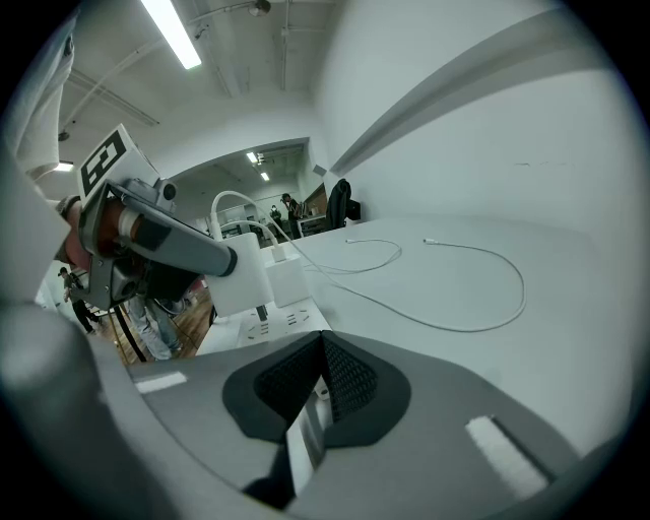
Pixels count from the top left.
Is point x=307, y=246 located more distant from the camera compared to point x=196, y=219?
No
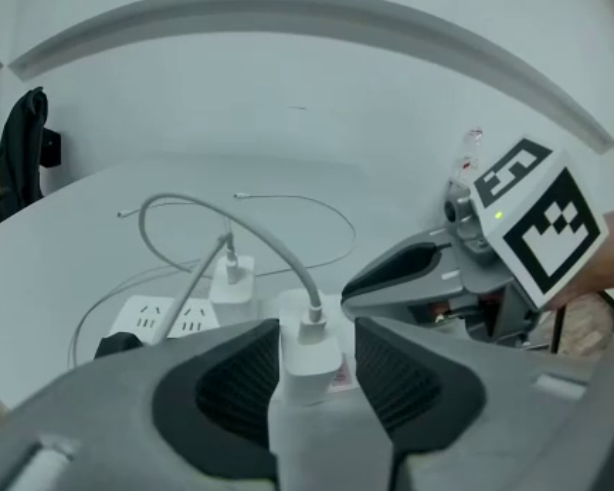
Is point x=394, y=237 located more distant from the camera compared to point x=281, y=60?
No
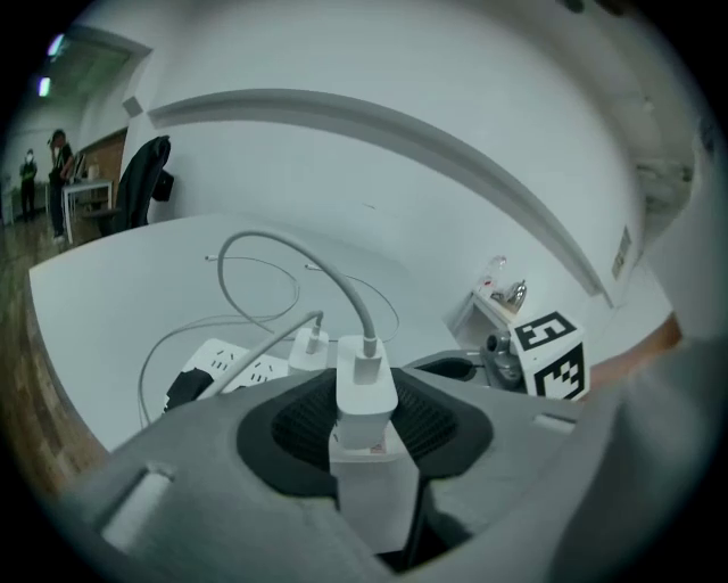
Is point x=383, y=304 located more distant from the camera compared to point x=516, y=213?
No
